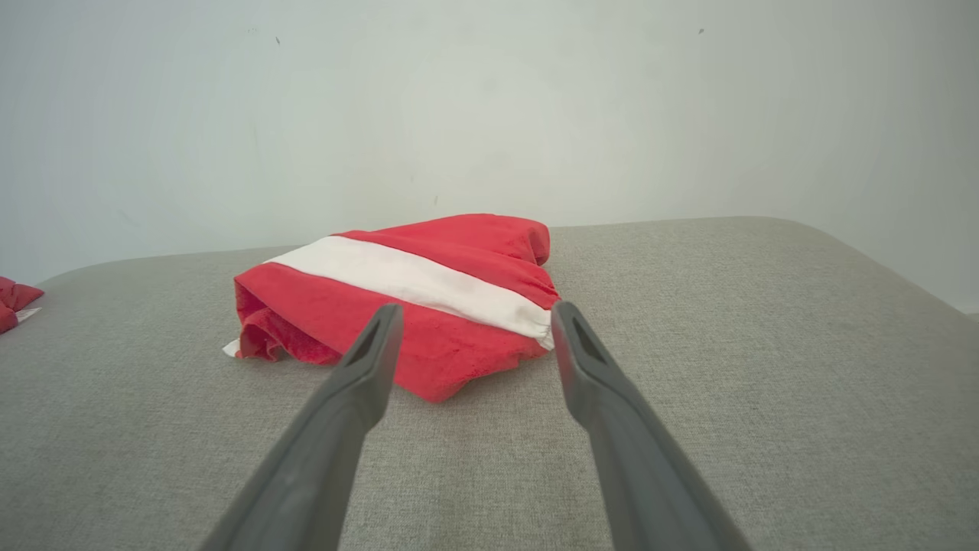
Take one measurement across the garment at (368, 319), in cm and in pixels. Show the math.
True span ≈ 20.6 cm
Opposite edges: (239, 338), (557, 293)
Span in the image = √((557 - 239)² + (338 - 293)²) = 321 px
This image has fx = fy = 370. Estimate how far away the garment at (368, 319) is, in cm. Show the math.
Depth = focal length · true span / span in the image = 370 · 20.6 / 321 = 23.7 cm
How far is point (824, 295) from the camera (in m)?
0.294
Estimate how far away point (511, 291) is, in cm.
22.3
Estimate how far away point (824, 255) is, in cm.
35.6
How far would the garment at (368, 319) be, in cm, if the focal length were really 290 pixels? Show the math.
Depth = focal length · true span / span in the image = 290 · 20.6 / 321 = 18.6 cm
